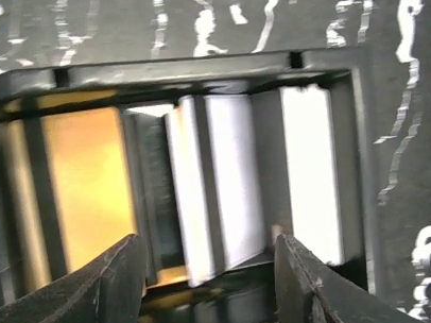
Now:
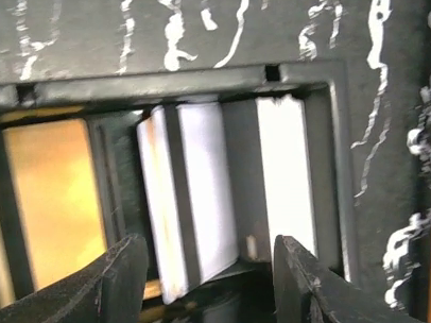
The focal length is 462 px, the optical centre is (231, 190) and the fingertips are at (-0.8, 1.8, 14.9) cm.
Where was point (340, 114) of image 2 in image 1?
[363, 101]
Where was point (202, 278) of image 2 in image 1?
[227, 265]
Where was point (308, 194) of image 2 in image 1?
[333, 186]
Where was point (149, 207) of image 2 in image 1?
[176, 195]
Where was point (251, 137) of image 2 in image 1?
[275, 126]
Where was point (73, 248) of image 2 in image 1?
[104, 231]
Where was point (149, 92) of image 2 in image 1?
[176, 77]
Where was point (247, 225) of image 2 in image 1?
[273, 215]
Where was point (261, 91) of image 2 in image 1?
[285, 79]
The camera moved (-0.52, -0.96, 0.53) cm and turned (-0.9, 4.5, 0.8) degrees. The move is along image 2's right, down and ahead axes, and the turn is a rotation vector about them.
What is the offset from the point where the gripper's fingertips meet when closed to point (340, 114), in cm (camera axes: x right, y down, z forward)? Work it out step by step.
Same point in image 1: (363, 101)
Lens distortion: small
Corrected for the turn = (363, 101) rotated by (0.9, -4.5, -0.8) degrees = (324, 94)
Shift in y = 94 - 114 = -20 px
Pixels from centre = 94 - 190 = -96 px
Depth = (focal length * move down - pixels from centre * move ahead) / shift = (462 * (-0.96) - (-96) * 0.53) / (-20) = (-443.52 - (-50.88)) / (-20) = -392.64 / (-20) = 19.6 cm
Right of the camera = (x - centre x) * depth / focal length = (340 - 231) * 19.6 / 462 = 4.6 cm
Down from the camera = (y - centre y) * depth / focal length = (114 - 190) * 19.6 / 462 = -3.2 cm
Offset = (right, down, depth) - fingertips = (4.6, -3.2, 19.6) - (-0.8, 1.8, 14.9) = (5.4, -5.0, 4.7) cm
Is that point where the fingertips would close? no
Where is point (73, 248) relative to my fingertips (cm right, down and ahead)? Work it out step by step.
Same point in image 1: (104, 231)
Lens distortion: small
Corrected for the turn = (104, 231) rotated by (0.9, -4.5, -0.8) degrees = (65, 227)
Shift in y = 227 - 248 = -21 px
Pixels from centre = 227 - 190 = 37 px
Depth = (focal length * move down - pixels from centre * move ahead) / shift = (462 * (-0.96) - 37 * 0.53) / (-21) = (-443.52 - 19.61) / (-21) = -463.13 / (-21) = 22.1 cm
Right of the camera = (x - centre x) * depth / focal length = (73 - 231) * 22.1 / 462 = -7.6 cm
Down from the camera = (y - centre y) * depth / focal length = (248 - 190) * 22.1 / 462 = 2.8 cm
Offset = (right, down, depth) - fingertips = (-7.6, 2.8, 22.1) - (-0.8, 1.8, 14.9) = (-6.8, 1.0, 7.2) cm
Is that point where the fingertips would close? no
